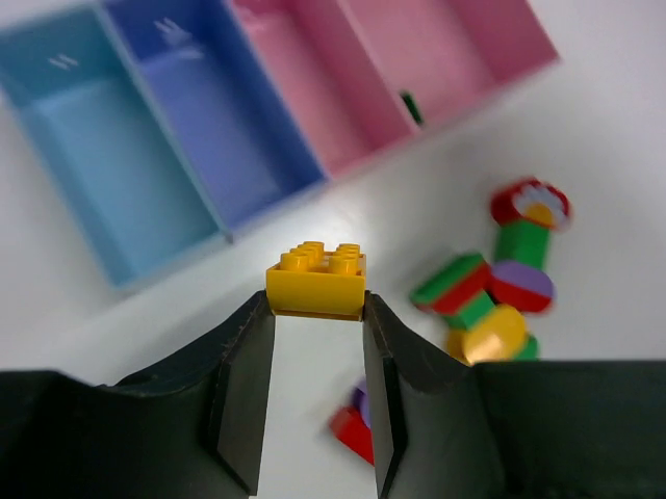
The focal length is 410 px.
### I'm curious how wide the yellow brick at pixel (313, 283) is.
3.2 centimeters

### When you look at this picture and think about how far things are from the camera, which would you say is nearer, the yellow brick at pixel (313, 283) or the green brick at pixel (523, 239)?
the yellow brick

